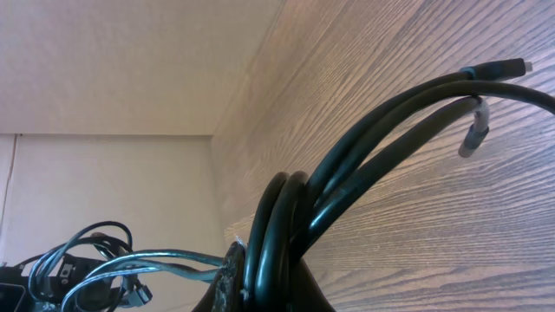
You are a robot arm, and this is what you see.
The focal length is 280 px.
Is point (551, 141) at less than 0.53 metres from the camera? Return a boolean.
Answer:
True
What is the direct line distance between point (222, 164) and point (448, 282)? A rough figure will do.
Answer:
0.85 metres
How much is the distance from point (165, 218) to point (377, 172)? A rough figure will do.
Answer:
1.06 metres
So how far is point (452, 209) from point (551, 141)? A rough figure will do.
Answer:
0.10 metres
